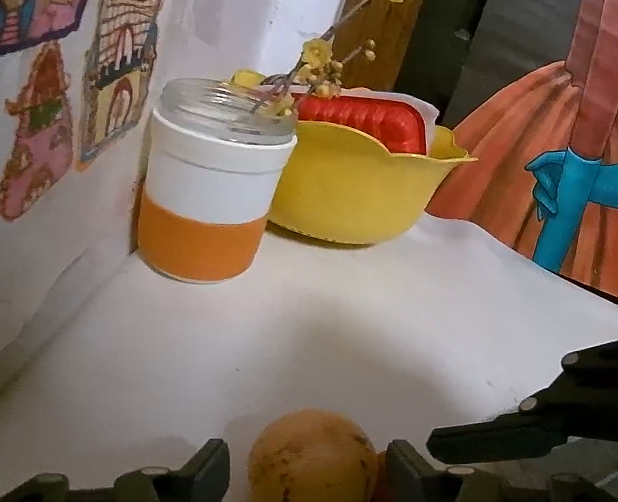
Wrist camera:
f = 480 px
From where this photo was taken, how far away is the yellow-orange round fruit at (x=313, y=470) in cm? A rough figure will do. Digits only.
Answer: 14
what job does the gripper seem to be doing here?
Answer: It seems to be picking up or moving a round, fruit-like object.
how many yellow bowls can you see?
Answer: Just one
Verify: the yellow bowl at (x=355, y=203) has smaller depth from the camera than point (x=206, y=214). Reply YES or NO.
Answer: NO.
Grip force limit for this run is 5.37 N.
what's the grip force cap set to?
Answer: The grip force is capped at 5.37 N.
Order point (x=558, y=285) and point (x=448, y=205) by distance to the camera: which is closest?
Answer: point (x=558, y=285)
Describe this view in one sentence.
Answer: A white surface holds a yellow bowl with a red item in it, a jar in a white and orange sleeve, and a round yellow-orange object near the black gripper, with colorful pictures around.
